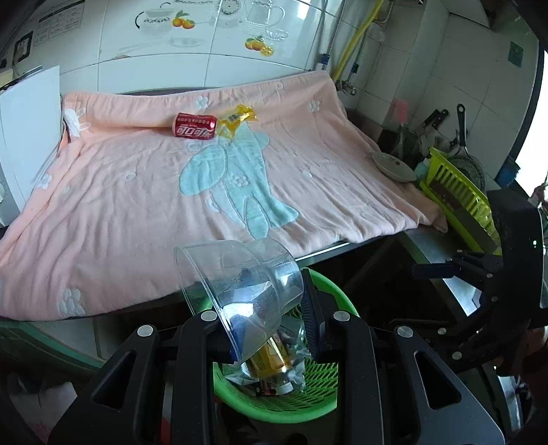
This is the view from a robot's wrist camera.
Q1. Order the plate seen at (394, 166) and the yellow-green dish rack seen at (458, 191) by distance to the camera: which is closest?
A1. The yellow-green dish rack, by the look of it.

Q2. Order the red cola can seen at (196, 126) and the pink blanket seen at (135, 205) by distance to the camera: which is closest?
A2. The pink blanket, by the look of it.

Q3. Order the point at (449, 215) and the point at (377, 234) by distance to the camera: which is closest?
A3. The point at (377, 234), by the look of it.

